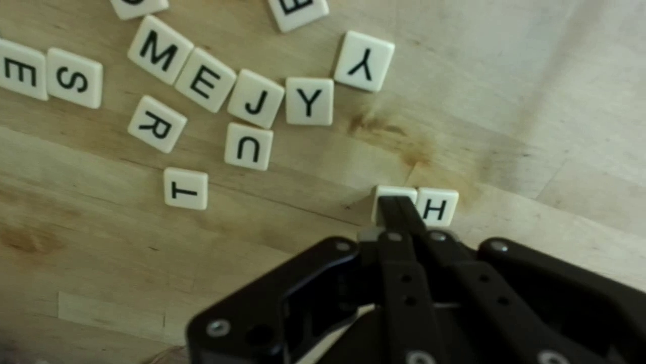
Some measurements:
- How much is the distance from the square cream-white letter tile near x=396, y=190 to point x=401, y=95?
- Roughly 1.7 inches.
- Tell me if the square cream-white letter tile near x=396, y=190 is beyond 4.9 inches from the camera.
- yes
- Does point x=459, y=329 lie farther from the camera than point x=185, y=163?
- no
